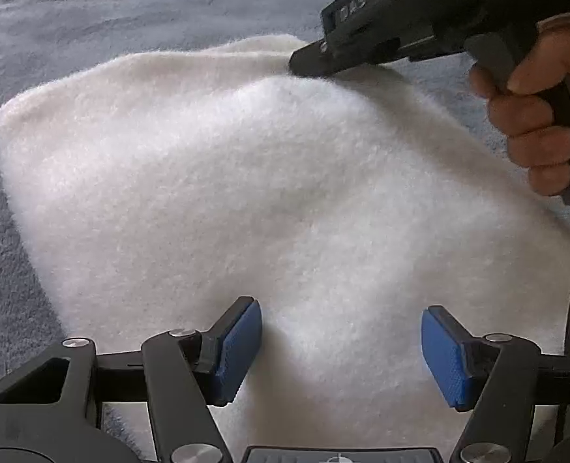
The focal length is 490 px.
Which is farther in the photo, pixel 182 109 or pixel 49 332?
pixel 182 109

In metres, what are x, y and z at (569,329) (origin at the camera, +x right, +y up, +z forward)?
(0.111, -0.041, 0.168)

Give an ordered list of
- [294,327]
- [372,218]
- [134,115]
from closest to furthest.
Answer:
[294,327], [372,218], [134,115]

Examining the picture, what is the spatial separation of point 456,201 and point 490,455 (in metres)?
0.164

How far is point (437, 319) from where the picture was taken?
13.5 centimetres

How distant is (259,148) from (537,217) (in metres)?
0.137

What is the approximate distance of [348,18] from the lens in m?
0.220

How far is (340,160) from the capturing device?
224 millimetres

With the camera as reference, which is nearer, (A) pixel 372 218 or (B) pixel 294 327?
(B) pixel 294 327

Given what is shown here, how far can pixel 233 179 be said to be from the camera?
0.210 meters

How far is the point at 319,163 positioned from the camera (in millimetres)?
221

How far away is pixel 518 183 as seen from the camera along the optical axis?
227 mm

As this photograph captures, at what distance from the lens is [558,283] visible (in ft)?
0.615

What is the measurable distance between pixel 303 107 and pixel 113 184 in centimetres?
10.5

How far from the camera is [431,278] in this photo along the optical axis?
18.7 cm

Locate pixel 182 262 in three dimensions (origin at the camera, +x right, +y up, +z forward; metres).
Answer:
(-0.039, -0.012, 0.183)

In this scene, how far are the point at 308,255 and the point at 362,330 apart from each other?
0.125ft

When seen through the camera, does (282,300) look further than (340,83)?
No

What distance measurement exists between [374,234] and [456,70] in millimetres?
276

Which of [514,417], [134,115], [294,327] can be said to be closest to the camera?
[514,417]

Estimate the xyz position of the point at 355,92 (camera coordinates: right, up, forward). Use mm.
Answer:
(38, 76, 259)

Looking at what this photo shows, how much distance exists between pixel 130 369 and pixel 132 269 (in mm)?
80

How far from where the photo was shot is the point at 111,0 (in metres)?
0.399
